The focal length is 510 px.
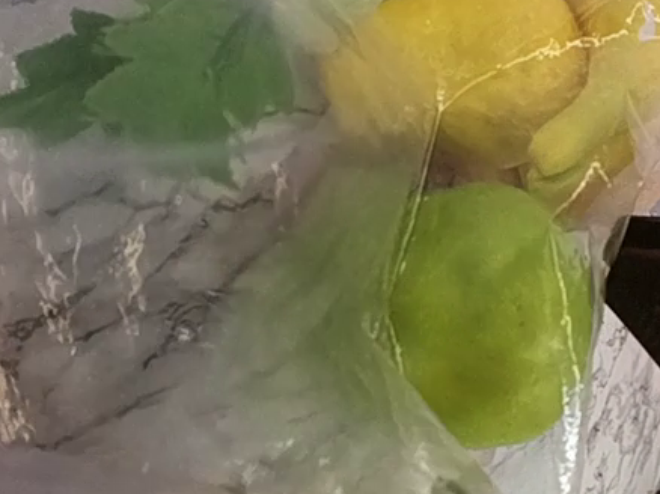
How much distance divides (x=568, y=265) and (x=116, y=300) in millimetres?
100

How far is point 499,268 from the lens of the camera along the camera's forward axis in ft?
0.342

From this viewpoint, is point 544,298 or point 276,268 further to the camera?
point 276,268

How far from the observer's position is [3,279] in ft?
0.286

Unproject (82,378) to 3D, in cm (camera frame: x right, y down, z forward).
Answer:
(-5.2, 2.8, 9.6)

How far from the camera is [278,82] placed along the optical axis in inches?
5.50

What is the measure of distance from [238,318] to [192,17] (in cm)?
8.0

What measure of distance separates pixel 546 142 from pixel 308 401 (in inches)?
3.79

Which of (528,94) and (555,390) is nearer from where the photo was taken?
(555,390)

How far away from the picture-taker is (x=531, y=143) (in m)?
0.131

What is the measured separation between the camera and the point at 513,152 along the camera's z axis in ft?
0.439

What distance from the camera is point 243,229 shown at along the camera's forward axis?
128 mm

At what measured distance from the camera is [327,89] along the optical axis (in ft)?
0.498

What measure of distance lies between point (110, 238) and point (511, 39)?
11.8 centimetres

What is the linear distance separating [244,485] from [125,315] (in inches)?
2.07

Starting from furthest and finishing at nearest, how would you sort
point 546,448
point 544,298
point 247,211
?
point 546,448, point 247,211, point 544,298

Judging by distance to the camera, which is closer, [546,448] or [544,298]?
[544,298]

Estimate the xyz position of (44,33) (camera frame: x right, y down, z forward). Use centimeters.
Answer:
(-6.5, -4.8, 9.6)

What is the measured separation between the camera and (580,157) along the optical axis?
0.126m

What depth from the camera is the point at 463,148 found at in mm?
141

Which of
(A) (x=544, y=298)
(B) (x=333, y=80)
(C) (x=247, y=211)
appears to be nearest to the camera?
(A) (x=544, y=298)

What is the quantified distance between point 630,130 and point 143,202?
130 mm

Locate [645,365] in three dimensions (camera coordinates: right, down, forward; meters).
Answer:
(0.286, 0.108, 0.392)
